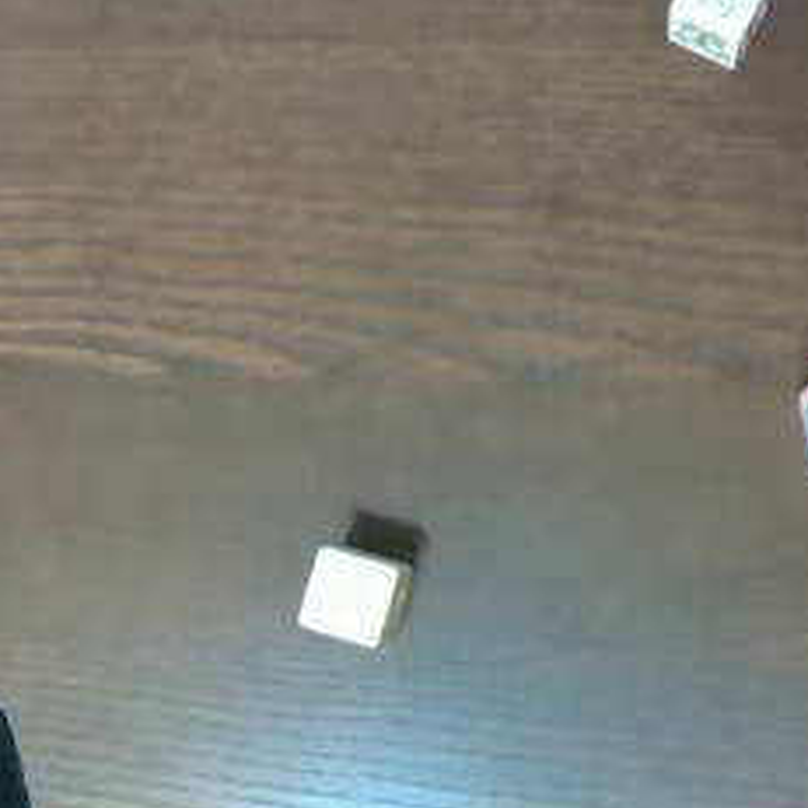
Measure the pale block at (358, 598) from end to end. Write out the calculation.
Real size ≈ 3.3 cm
Edges: (311, 585), (398, 609)
Size in the image = √((398 - 311)² + (609 - 585)²) = 90 px
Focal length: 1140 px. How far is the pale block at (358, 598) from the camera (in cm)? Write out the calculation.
Distance from the camera = focal length × real size / size in the image = 1140 × 3.3 / 90 = 41.8 cm
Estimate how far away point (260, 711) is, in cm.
44.1
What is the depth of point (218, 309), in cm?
46.7
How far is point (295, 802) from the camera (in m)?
0.435
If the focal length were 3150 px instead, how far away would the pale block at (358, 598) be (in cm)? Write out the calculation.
Distance from the camera = focal length × real size / size in the image = 3150 × 3.3 / 90 = 115.5 cm
